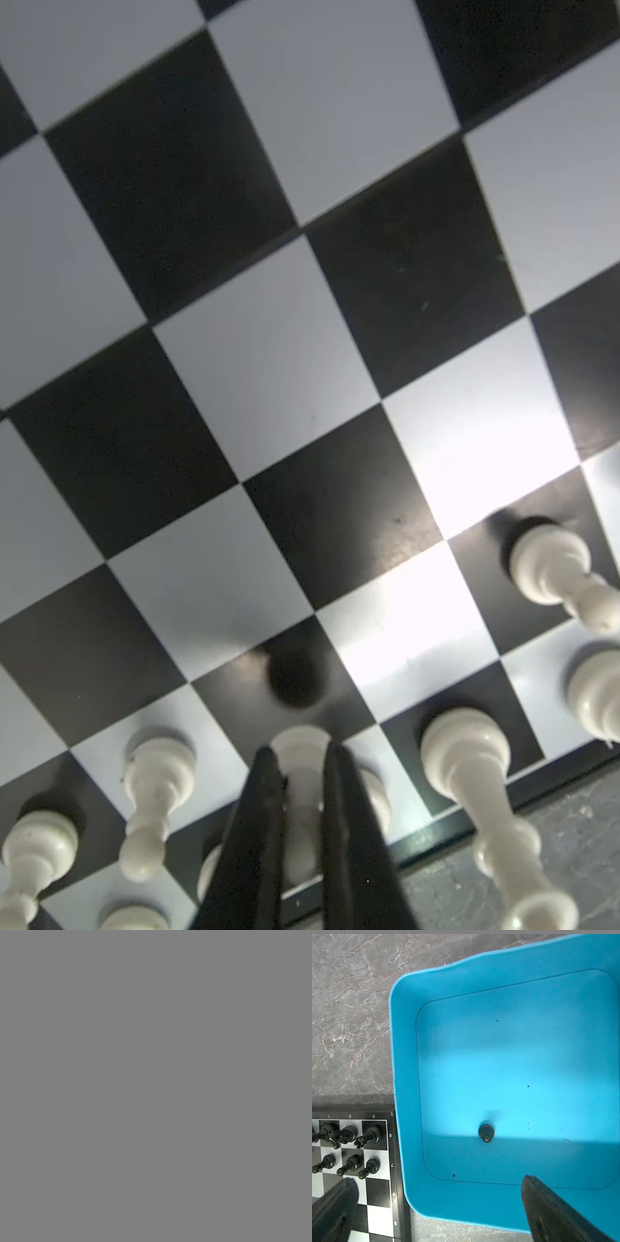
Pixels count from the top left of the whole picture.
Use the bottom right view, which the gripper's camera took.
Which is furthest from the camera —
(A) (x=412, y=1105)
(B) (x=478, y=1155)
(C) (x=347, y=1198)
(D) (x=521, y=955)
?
(B) (x=478, y=1155)

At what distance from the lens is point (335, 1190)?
0.234ft

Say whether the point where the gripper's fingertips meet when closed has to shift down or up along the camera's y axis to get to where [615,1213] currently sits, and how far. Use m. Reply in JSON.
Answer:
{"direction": "down", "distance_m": 0.039}

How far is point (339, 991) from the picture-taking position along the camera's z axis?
195mm

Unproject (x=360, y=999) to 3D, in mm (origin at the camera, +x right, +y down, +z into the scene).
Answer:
(-130, -101, 193)

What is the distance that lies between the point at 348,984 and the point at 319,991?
0.148 feet

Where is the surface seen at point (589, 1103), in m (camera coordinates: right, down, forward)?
(0.108, 0.013, 0.175)

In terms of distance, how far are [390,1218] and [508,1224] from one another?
0.137 metres

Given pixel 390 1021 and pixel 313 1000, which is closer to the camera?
pixel 390 1021

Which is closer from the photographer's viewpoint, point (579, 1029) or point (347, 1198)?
point (347, 1198)

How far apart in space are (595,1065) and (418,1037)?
16.9cm

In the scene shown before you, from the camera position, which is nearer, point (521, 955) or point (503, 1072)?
point (521, 955)

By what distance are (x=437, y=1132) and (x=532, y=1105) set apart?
10.0cm

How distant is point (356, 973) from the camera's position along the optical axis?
0.628 ft

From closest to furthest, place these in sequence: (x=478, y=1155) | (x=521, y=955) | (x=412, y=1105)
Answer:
(x=521, y=955) < (x=412, y=1105) < (x=478, y=1155)

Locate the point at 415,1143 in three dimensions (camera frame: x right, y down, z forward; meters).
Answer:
(-0.052, 0.052, 0.166)

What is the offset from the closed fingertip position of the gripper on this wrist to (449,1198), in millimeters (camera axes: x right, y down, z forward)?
(0, 44, 64)

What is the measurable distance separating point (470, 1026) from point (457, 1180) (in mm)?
153

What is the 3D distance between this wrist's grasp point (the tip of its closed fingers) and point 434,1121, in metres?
0.098

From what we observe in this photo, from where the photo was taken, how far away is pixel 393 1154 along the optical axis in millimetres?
182

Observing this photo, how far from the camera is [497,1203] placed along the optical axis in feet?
0.505

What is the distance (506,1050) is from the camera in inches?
7.01

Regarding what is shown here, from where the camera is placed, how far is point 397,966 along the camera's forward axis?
187mm

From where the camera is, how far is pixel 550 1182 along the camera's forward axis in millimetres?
181

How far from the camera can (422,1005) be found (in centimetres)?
18.1

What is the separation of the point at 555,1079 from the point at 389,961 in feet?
0.701

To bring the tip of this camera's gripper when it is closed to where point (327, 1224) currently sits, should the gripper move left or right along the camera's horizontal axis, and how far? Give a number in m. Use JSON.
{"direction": "left", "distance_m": 0.040}
